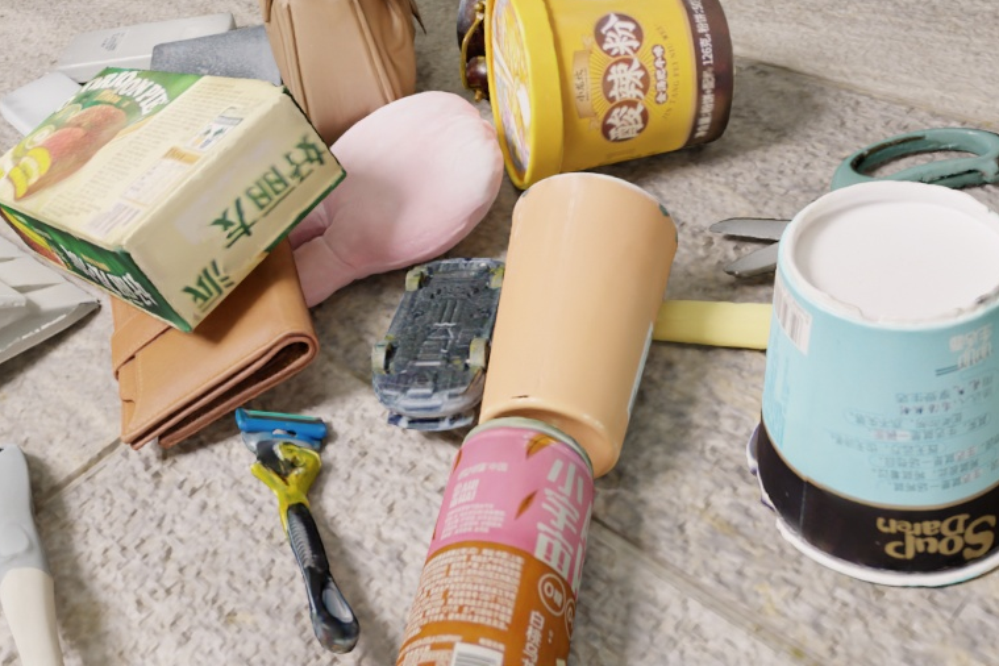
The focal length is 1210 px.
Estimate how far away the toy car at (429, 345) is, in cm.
57.9
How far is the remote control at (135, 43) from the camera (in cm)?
91.9
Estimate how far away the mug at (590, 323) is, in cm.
53.4
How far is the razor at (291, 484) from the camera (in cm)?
50.7
